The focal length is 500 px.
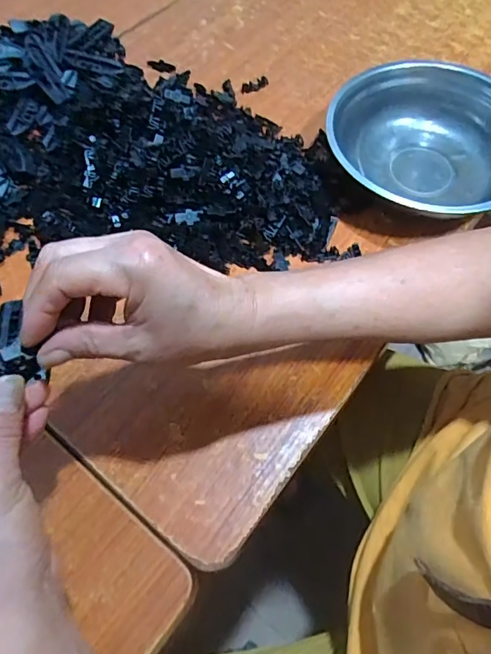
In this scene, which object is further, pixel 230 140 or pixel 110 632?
pixel 230 140

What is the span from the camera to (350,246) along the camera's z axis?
45.8 cm

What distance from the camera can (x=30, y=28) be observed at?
0.565m

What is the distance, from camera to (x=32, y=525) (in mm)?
265

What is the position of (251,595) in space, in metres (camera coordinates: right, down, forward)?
(0.014, 0.430, 0.872)

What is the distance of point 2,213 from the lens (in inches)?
19.51

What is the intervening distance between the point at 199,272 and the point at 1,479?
142 millimetres

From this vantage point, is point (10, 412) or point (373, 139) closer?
point (10, 412)

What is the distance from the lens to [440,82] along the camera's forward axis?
502 millimetres

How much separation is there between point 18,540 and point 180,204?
0.298 meters

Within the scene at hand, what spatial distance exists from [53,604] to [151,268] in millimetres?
168

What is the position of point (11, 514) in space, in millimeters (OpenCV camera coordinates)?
(-110, 87, 260)

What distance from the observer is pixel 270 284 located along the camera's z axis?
31.1cm

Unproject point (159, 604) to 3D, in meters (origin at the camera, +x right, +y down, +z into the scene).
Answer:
(-0.054, 0.177, 0.353)

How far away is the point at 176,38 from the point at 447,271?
518 millimetres

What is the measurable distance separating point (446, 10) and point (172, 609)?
0.766 m

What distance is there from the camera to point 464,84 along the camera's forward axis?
49.6cm

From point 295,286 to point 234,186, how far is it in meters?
0.174

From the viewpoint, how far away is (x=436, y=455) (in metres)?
0.417

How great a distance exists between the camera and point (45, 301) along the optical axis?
272mm

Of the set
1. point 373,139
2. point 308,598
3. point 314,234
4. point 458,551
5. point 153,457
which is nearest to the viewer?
point 458,551

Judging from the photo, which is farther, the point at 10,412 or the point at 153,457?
the point at 153,457

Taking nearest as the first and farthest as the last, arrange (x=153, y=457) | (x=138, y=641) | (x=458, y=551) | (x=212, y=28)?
(x=458, y=551) → (x=138, y=641) → (x=153, y=457) → (x=212, y=28)
